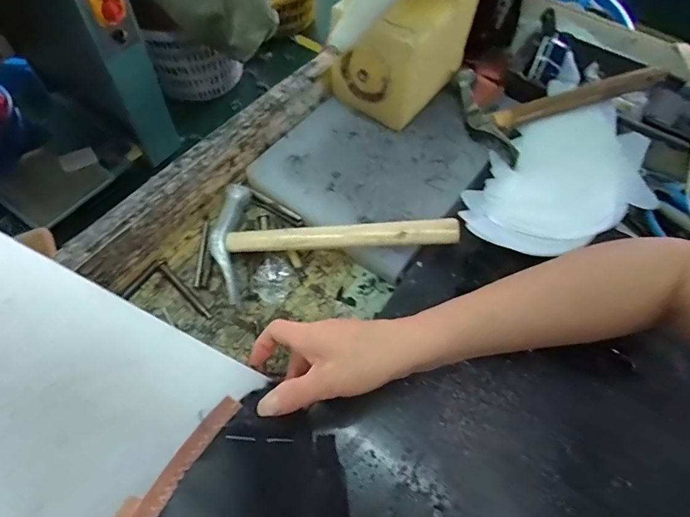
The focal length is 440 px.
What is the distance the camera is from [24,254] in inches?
12.95

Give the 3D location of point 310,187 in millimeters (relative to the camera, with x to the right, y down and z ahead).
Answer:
(-37, -76, 465)

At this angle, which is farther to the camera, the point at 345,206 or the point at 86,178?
the point at 86,178

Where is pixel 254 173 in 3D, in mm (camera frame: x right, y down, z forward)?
(-99, -93, 477)

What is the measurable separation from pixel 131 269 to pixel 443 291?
299 mm

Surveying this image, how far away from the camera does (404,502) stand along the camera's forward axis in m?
0.324

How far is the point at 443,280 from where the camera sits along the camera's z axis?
42.3 cm

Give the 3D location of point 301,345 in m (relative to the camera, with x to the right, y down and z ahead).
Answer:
(-0.032, 0.064, 0.319)

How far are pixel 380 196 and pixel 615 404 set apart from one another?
0.283 metres

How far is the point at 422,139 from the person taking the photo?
50.5 cm

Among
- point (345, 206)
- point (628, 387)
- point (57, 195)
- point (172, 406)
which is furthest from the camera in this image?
point (57, 195)

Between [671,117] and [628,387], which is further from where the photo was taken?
[671,117]

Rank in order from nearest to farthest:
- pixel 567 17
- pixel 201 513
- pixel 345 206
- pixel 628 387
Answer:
pixel 201 513, pixel 628 387, pixel 345 206, pixel 567 17

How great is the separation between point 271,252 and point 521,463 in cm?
29.0

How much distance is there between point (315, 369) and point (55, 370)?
182 mm

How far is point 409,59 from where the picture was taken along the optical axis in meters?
0.423

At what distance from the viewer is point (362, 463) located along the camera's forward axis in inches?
13.16

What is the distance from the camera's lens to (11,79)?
4.543 ft

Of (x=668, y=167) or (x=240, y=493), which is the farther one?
(x=668, y=167)

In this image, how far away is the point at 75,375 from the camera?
306 mm

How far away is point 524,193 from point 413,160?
123mm

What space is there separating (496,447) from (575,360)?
10.6cm

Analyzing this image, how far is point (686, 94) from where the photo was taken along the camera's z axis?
48.7 cm
